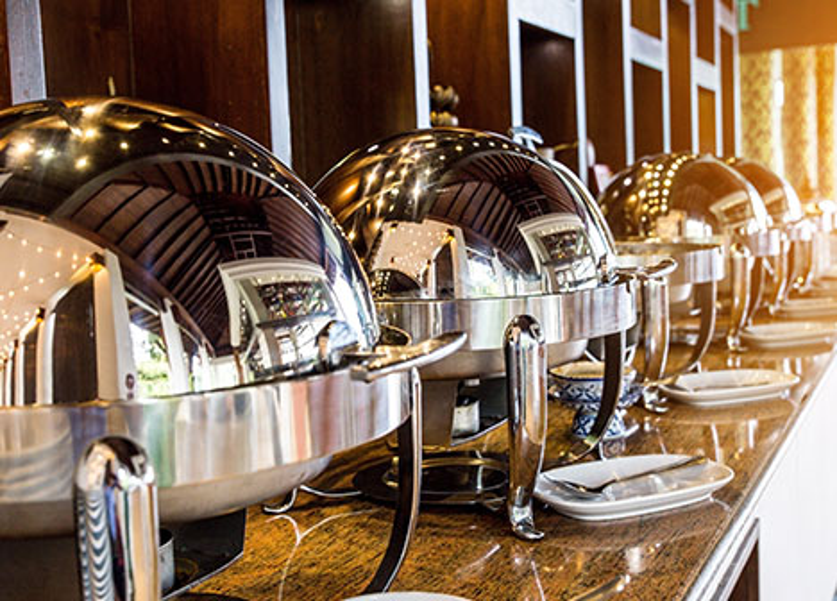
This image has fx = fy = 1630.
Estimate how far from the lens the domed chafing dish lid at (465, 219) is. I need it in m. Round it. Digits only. 2.0
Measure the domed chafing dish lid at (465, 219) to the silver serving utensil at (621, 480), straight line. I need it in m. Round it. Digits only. 0.4
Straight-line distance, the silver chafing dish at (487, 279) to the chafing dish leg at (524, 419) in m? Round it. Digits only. 0.2
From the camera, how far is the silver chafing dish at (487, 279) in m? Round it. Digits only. 1.9
